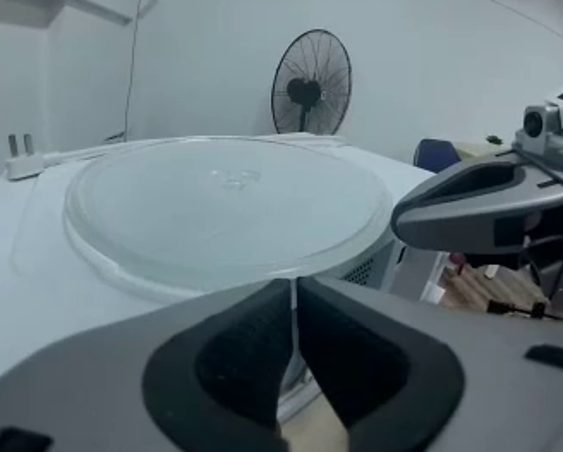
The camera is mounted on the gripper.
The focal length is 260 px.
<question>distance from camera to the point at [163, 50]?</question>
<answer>1.41 m</answer>
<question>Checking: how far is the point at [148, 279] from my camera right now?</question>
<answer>0.13 m</answer>
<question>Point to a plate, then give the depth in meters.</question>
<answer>[223, 200], 0.19 m</answer>
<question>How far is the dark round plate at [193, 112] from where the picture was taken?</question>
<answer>I can't tell, because I don't see any dark round plate.</answer>
